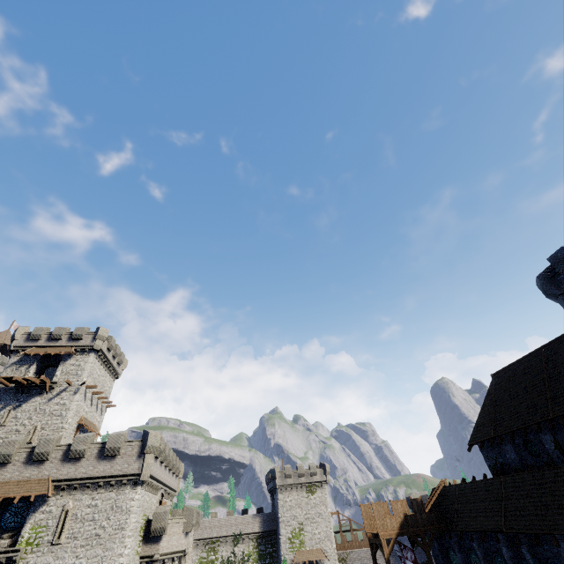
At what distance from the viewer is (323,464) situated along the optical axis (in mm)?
56594

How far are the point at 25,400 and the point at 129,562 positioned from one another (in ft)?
74.5

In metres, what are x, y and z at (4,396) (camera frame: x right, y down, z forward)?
(-33.23, 13.68, 33.81)

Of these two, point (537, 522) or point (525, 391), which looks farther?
point (525, 391)

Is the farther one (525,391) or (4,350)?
(4,350)

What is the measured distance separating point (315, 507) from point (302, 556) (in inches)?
283

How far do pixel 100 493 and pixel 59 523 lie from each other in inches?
122

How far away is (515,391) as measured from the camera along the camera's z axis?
81.6ft

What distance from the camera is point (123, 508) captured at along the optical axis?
24.9 m

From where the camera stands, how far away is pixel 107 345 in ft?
136

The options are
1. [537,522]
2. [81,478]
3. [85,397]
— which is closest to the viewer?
[537,522]

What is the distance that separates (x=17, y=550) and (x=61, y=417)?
1338 cm

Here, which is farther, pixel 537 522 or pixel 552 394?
pixel 552 394

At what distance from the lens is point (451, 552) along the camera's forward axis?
25969mm

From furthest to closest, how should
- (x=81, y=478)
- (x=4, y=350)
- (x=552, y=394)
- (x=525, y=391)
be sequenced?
(x=4, y=350)
(x=81, y=478)
(x=525, y=391)
(x=552, y=394)

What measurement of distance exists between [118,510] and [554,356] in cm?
3888

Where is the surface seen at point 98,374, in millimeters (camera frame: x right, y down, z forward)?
(-26083, 13198, 40031)

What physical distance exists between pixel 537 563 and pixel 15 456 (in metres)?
41.9

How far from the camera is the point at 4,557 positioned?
2177 centimetres

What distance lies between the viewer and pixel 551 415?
20.3 meters

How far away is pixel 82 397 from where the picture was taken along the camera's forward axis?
35.9m

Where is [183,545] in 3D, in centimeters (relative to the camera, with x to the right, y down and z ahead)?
(-988, 2654, 2836)

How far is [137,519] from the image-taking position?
2503 cm
